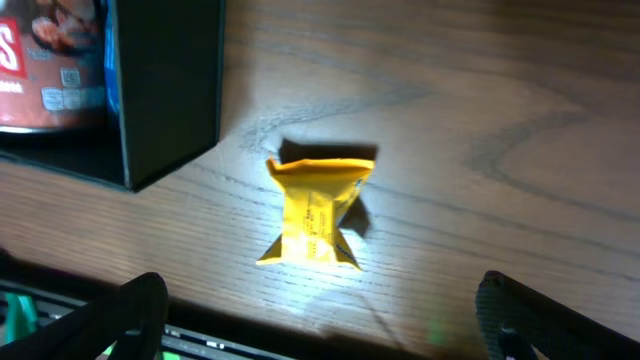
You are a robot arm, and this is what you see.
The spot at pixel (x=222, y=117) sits 20.7 cm from the camera.
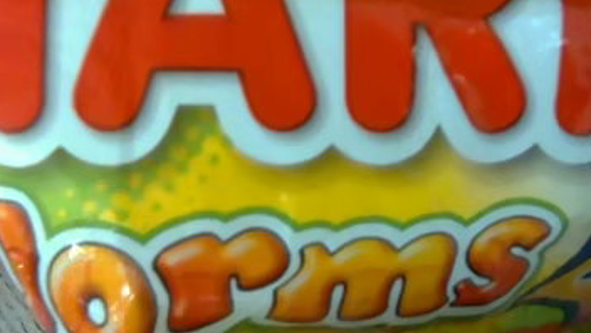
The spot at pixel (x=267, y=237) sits 5.1 cm from the camera.
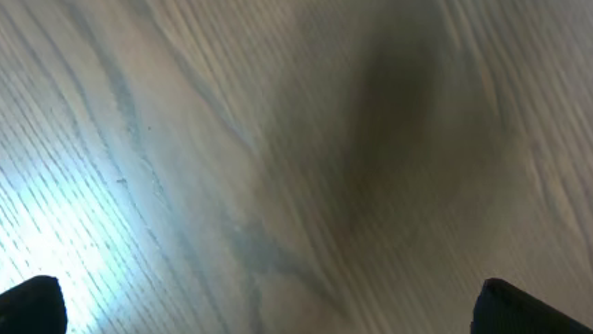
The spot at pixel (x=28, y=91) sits 28.0 cm from the camera.
